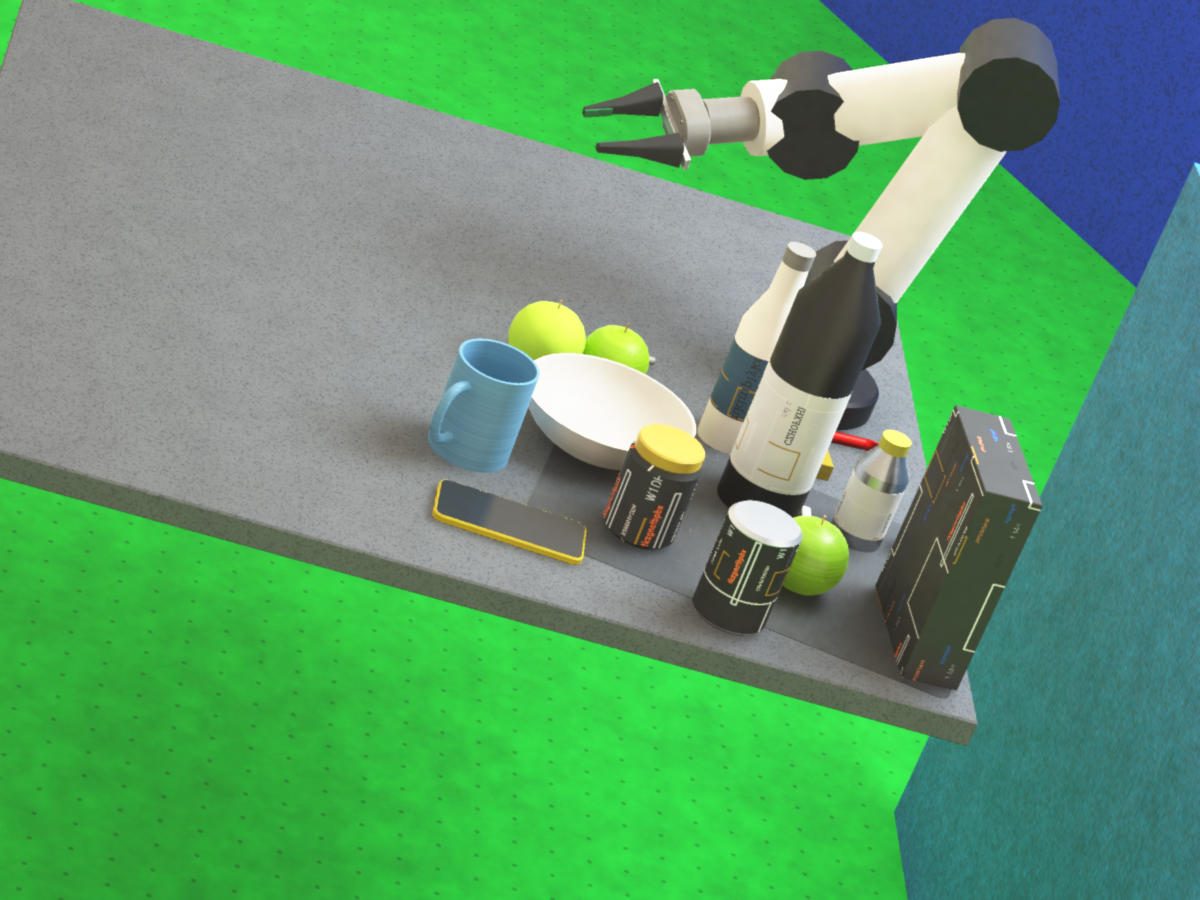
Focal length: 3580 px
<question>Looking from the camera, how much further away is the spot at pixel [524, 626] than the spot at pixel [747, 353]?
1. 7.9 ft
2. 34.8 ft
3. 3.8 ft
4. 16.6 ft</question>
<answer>3</answer>
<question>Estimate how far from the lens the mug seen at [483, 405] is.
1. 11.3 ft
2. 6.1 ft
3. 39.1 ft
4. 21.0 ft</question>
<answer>1</answer>
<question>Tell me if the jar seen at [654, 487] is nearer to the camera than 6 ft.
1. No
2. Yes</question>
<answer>1</answer>
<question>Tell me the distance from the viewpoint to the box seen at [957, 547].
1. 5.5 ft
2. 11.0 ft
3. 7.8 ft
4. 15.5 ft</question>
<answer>2</answer>
